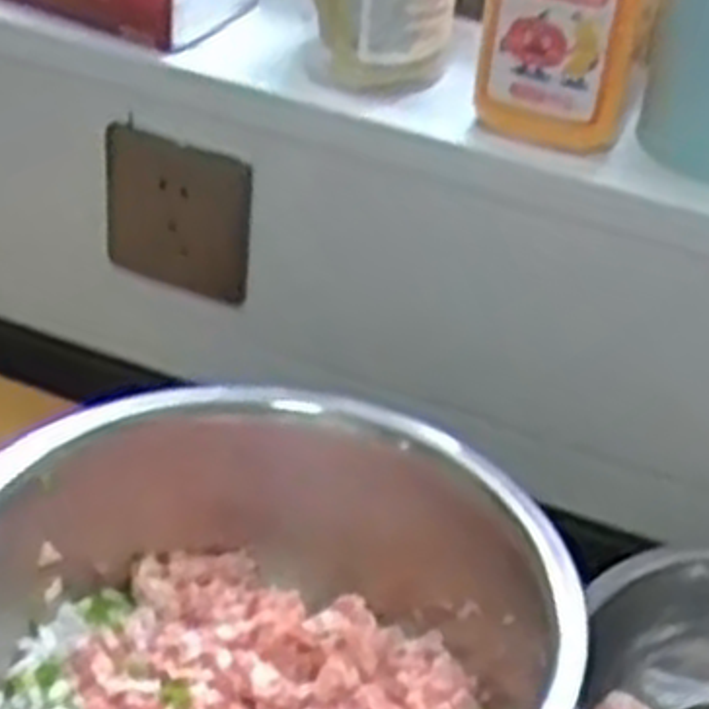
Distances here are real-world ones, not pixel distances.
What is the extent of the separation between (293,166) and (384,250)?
0.068 meters

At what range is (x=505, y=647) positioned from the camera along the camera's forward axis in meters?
0.665

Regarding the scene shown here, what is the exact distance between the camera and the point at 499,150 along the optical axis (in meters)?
0.720

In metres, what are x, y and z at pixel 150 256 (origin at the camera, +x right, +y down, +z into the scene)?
(-0.114, -0.054, 0.835)

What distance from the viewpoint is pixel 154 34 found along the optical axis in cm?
77.3

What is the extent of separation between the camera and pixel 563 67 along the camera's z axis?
2.283 ft

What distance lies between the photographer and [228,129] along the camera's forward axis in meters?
0.768

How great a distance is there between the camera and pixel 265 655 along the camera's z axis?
64.0cm

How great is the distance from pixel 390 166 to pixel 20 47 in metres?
0.218

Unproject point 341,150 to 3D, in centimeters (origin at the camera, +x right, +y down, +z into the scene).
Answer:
(-0.6, -10.2, 75.5)

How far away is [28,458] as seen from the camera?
0.629 meters

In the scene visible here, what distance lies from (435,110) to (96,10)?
183 mm

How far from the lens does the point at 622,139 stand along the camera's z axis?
2.381 ft

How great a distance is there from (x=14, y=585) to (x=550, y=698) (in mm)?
271

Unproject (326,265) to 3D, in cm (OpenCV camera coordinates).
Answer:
(-1.5, -4.7, 81.0)

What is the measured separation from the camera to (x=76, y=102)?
811 millimetres
